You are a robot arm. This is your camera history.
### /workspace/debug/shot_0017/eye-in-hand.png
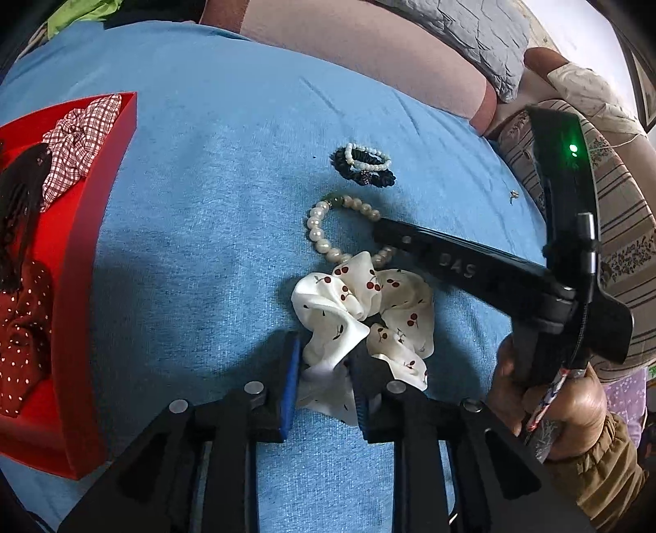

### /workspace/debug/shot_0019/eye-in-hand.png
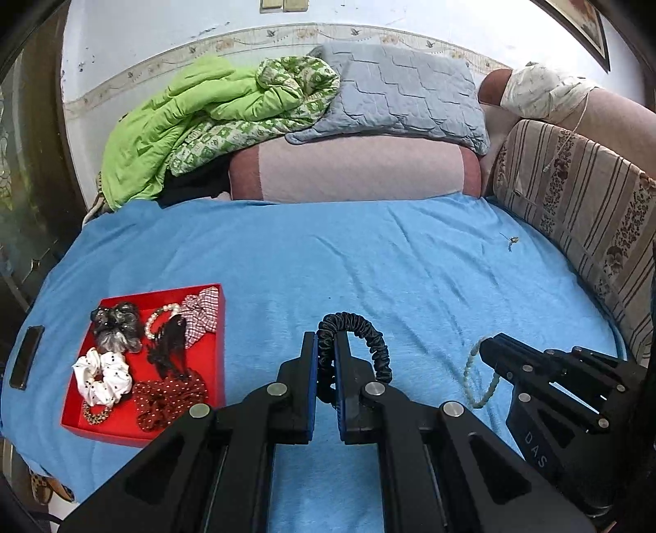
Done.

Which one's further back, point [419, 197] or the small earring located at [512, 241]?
point [419, 197]

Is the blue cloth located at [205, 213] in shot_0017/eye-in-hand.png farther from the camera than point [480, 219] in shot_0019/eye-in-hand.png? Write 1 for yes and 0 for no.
0

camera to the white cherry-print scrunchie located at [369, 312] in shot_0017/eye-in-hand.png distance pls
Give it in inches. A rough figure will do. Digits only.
5

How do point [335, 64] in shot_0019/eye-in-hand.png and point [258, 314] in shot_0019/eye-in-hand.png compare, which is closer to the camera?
point [258, 314] in shot_0019/eye-in-hand.png

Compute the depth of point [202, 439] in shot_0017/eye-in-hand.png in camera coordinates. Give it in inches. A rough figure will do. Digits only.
2

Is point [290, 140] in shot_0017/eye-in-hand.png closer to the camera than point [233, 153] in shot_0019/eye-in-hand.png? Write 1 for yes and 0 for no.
1

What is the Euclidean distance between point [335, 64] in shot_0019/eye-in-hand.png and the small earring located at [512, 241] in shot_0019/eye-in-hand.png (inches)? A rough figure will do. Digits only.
27

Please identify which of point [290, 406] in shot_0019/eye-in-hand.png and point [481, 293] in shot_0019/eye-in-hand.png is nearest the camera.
point [290, 406] in shot_0019/eye-in-hand.png

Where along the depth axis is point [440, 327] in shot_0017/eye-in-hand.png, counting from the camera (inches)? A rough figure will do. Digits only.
7

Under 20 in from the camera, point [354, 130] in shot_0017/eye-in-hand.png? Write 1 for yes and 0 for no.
1

